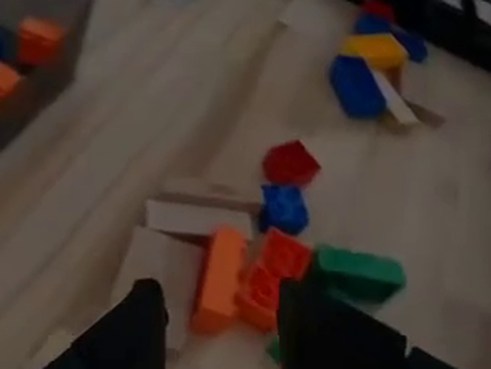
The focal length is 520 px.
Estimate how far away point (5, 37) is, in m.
0.440
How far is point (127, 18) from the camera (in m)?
0.502
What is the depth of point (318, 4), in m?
0.609
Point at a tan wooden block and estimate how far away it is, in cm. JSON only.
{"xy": [185, 190], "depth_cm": 36.6}
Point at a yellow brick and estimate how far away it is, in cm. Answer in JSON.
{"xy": [377, 47], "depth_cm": 54.4}
